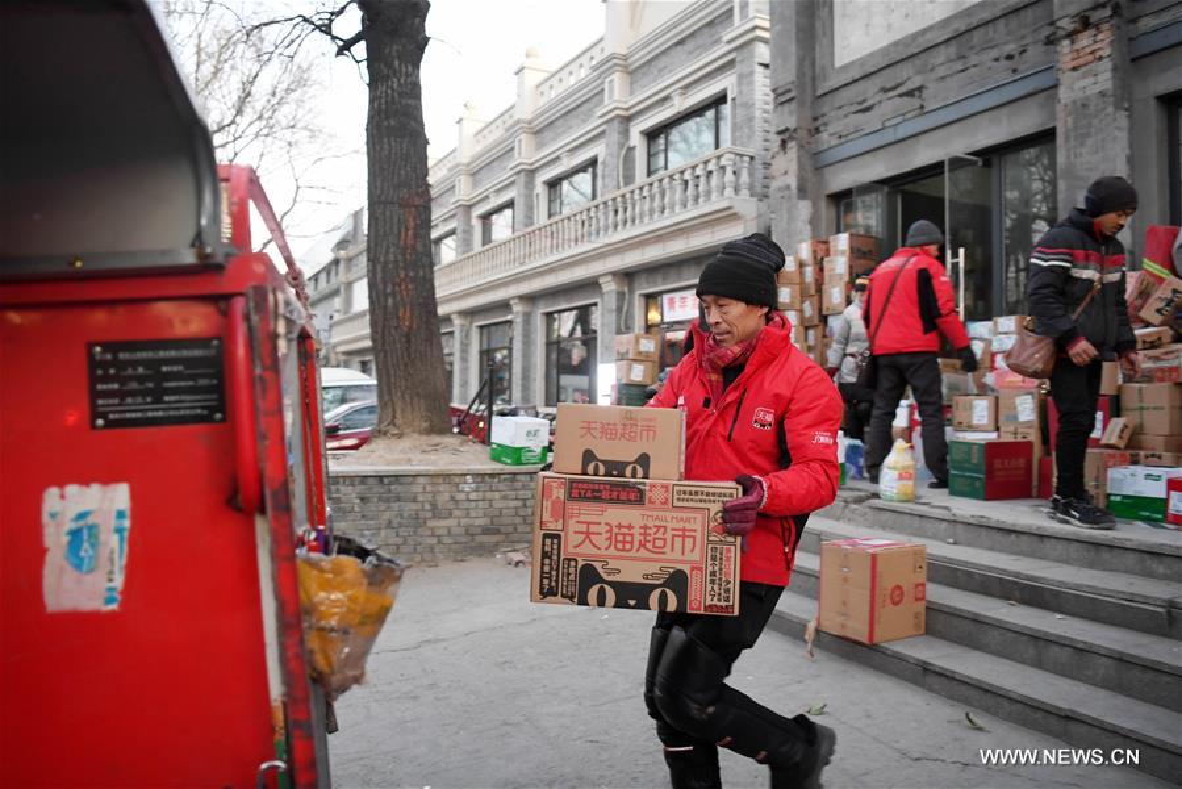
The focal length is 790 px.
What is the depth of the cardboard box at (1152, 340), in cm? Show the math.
Edges: (1136, 339), (1174, 334)
Actual size ≈ 25.8 cm
Size in pixels = √((1174 - 1136)² + (339 - 334)²) = 38 px
Distance from the camera = focal length × actual size / size in pixels = 790 × 25.8 / 38 = 536.4 cm
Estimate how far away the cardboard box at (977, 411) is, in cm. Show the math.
Edges: (952, 413), (997, 413)
Actual size ≈ 36.1 cm
Size in pixels = 997 - 952 = 45 px
Distance from the camera = focal length × actual size / size in pixels = 790 × 36.1 / 45 = 633.8 cm
